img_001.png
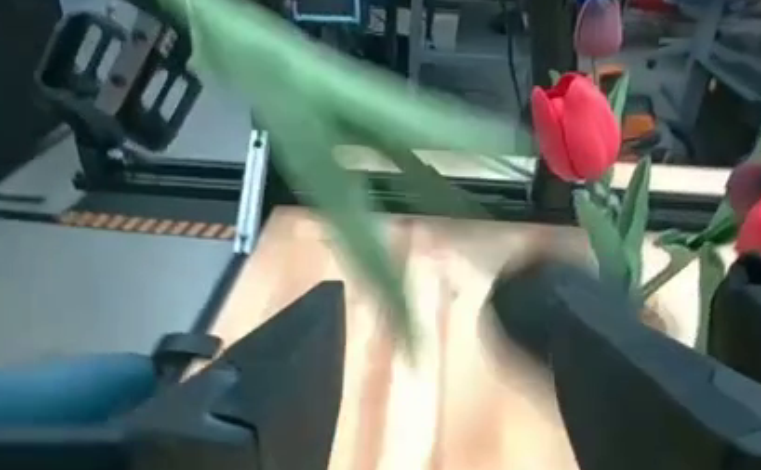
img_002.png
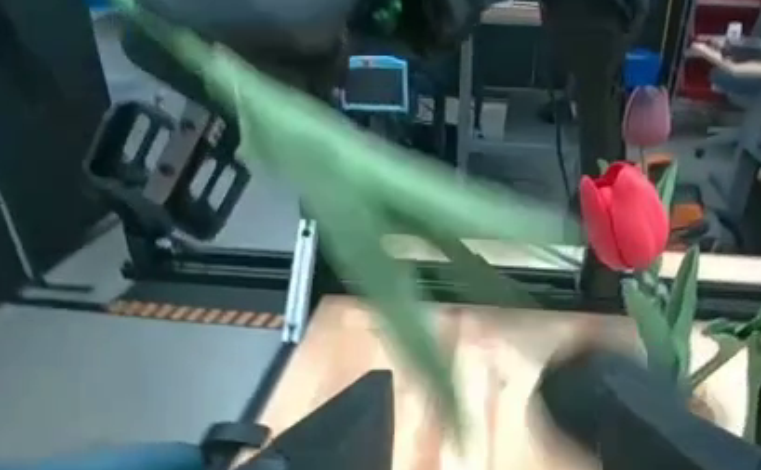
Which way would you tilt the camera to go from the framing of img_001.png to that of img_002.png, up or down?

up

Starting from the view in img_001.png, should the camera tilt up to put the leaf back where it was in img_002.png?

yes

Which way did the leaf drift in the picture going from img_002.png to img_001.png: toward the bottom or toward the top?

toward the top

